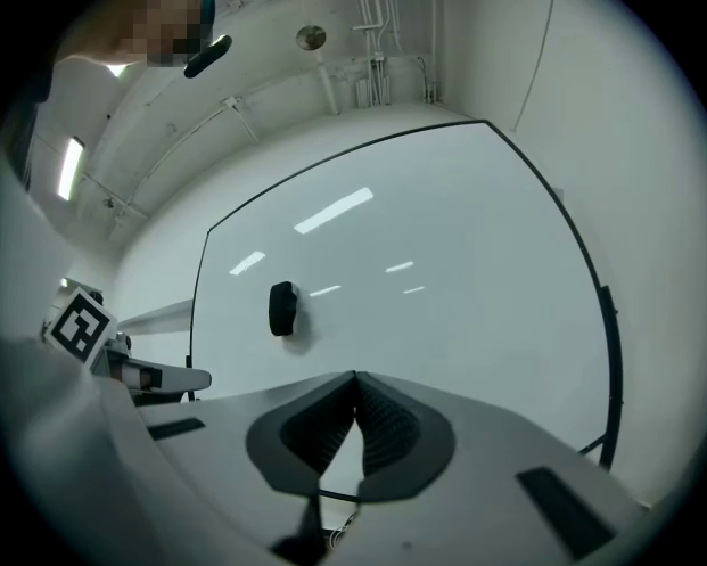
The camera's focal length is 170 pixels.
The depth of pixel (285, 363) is 13 inches.
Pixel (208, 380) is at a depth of 6 inches.
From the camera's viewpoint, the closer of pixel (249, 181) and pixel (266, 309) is pixel (266, 309).
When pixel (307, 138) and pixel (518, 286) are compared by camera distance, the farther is pixel (307, 138).
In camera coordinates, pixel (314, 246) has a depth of 15 inches.
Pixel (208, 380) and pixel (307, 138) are 63 inches apart.
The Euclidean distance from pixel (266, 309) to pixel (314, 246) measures 7 inches.
